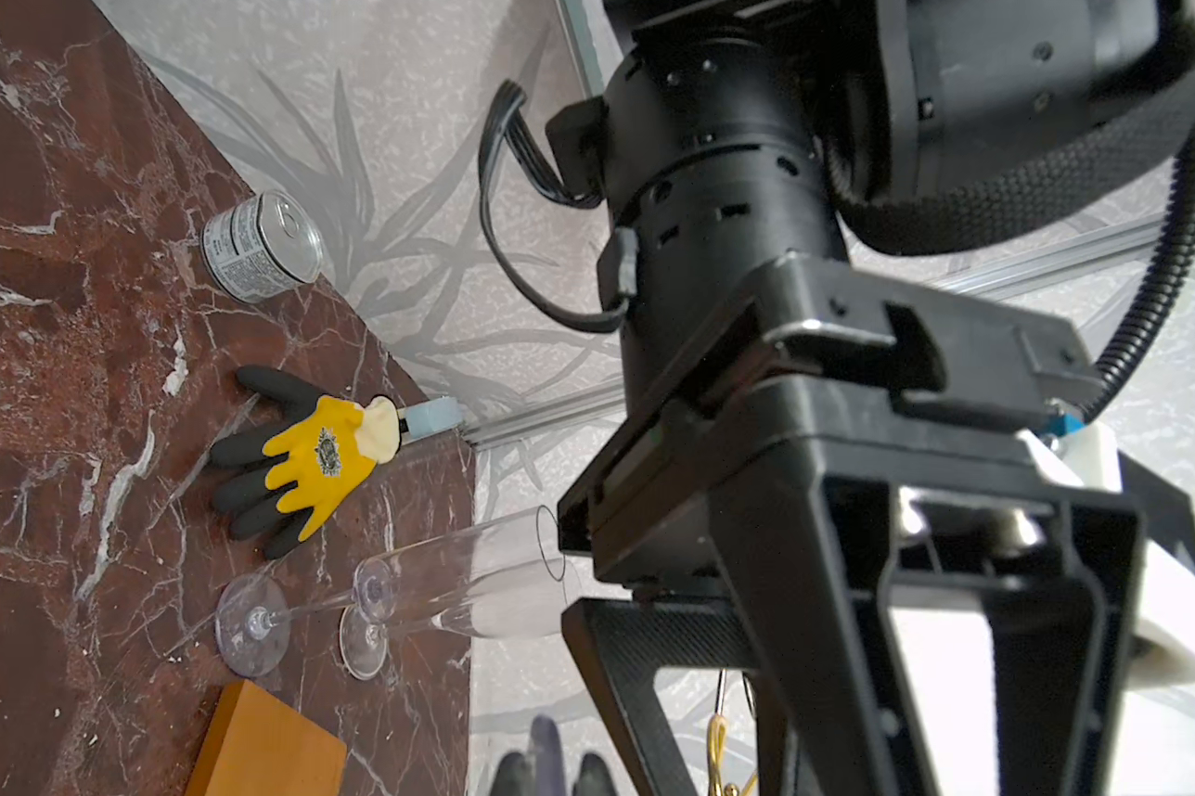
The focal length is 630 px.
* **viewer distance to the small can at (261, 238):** 49.9 centimeters.
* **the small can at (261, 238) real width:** 9.5 centimeters.
